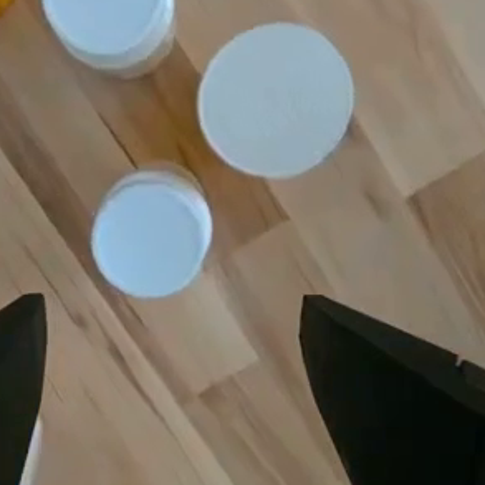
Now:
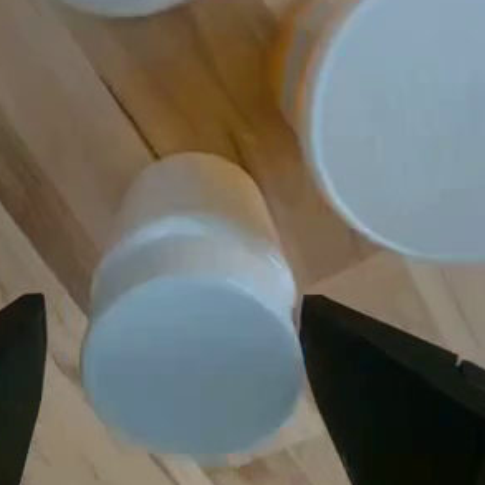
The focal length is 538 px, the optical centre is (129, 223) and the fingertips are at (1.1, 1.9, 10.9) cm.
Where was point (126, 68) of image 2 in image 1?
[116, 110]
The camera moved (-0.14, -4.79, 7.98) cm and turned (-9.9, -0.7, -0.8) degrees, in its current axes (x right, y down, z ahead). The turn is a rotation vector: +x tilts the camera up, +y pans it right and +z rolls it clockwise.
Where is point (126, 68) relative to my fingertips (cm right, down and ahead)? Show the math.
Match in image 1: (116, 110)
Lens distortion: small
Corrected for the turn = (116, 110) rotated by (9.9, 0.7, 0.8) degrees = (124, 8)
Shift in y = 8 - 68 = -60 px
Pixels from centre = 8 - 223 = -215 px
Depth = (focal length * move down - pixels from centre * move ahead) / shift = (538 * (-4.79) - (-215) * 7.98) / (-60) = (-2577.02 - (-1715.7)) / (-60) = -861.32 / (-60) = 14.4 cm
Right of the camera = (x - centre x) * depth / focal length = (126 - 129) * 14.4 / 538 = -0.1 cm
Down from the camera = (y - centre y) * depth / focal length = (68 - 223) * 14.4 / 538 = -4.1 cm
Offset = (right, down, depth) - fingertips = (-0.1, -4.1, 14.4) - (1.1, 1.9, 10.9) = (-1.2, -6.0, 3.5) cm
Between the fingers? no
